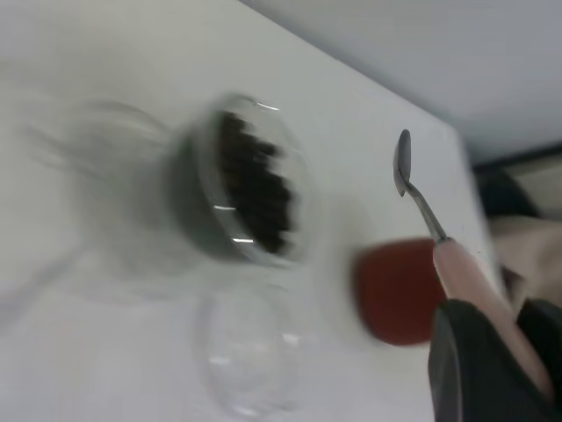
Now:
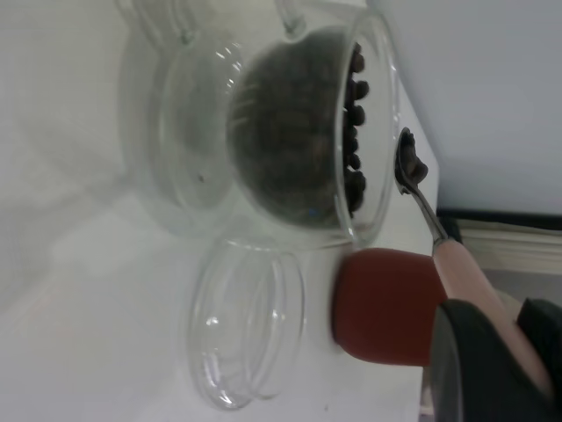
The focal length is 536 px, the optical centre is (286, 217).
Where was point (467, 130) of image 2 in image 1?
[462, 92]
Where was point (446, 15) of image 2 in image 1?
[378, 16]
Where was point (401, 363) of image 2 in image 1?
[429, 339]
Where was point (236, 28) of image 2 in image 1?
[167, 128]
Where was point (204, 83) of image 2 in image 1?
[149, 185]
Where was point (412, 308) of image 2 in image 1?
[418, 289]
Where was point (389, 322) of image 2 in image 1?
[403, 307]
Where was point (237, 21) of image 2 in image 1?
[166, 123]
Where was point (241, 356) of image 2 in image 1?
[262, 380]
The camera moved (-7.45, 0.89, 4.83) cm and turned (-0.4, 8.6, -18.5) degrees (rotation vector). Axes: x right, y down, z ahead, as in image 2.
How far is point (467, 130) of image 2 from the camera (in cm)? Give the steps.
In image 1: (462, 92)
Lens distortion: small
Without the rotation = (462, 92) rotated by (0.4, -8.6, 18.5) degrees = (407, 141)
Parallax in x = 407 − 467 = -60 px
Pixels from centre = 407 − 286 = 121 px
Depth = (focal length × move right − pixels from centre × move ahead) ÷ parallax = (536 × (-7.45) − 121 × 4.83) ÷ (-60) = (-3993.2 − 584.43) ÷ (-60) = -4577.63 ÷ (-60) = 76.3 cm
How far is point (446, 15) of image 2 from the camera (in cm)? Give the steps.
In image 1: (378, 16)
Lens distortion: small
Without the rotation = (378, 16) rotated by (0.4, -8.6, 18.5) degrees = (356, 42)
Parallax in x = 356 − 446 = -90 px
Pixels from centre = 356 − 286 = 70 px
Depth = (focal length × move right − pixels from centre × move ahead) ÷ parallax = (536 × (-7.45) − 70 × 4.83) ÷ (-90) = (-3993.2 − 338.1) ÷ (-90) = -4331.3 ÷ (-90) = 48.1 cm
